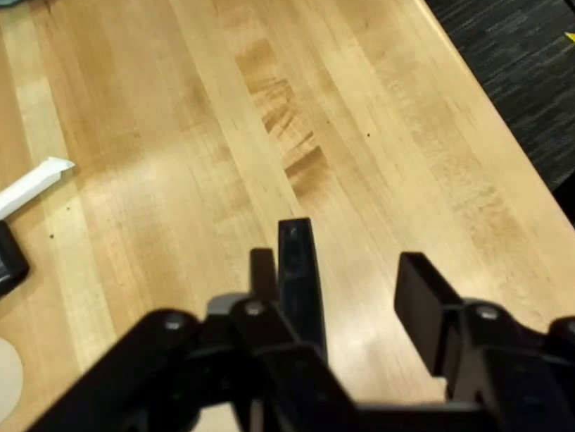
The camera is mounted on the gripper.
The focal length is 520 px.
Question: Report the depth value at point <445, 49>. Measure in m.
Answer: ~0.341 m

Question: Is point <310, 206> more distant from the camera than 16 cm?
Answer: Yes

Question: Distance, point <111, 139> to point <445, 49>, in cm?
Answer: ~22.9 cm

